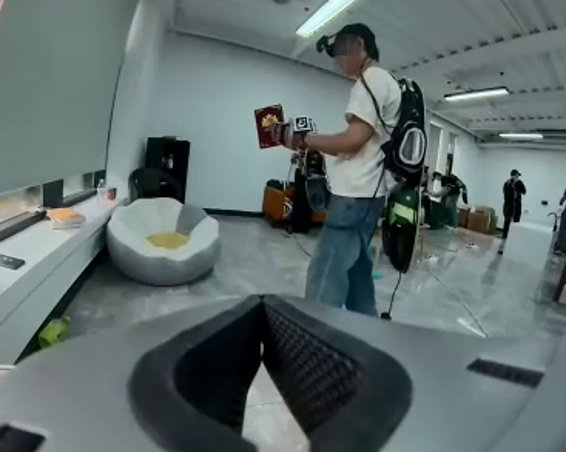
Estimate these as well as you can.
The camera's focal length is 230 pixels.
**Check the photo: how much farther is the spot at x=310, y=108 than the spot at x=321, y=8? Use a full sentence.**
The distance from the camera to the spot at x=310, y=108 exceeds that to the spot at x=321, y=8 by 1.87m.

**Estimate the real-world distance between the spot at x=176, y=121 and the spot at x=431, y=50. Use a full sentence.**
The Euclidean distance from the spot at x=176, y=121 to the spot at x=431, y=50 measures 3.78m.

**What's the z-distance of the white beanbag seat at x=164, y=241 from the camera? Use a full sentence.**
The white beanbag seat at x=164, y=241 has a depth from the camera of 1.54m.

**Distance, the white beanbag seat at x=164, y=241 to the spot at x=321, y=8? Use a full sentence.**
The 3D distance between the white beanbag seat at x=164, y=241 and the spot at x=321, y=8 comes to 2.51m.

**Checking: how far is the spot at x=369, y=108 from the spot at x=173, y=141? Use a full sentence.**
A string stretched from the spot at x=369, y=108 to the spot at x=173, y=141 would measure 2.43m.

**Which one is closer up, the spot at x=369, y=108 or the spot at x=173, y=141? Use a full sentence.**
Of the spot at x=369, y=108 and the spot at x=173, y=141, nearest the camera position is the spot at x=369, y=108.

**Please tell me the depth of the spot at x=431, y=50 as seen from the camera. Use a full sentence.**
The spot at x=431, y=50 appears at a camera distance of 2.47m.

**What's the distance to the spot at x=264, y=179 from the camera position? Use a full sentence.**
The distance from the camera to the spot at x=264, y=179 is 3.54m.

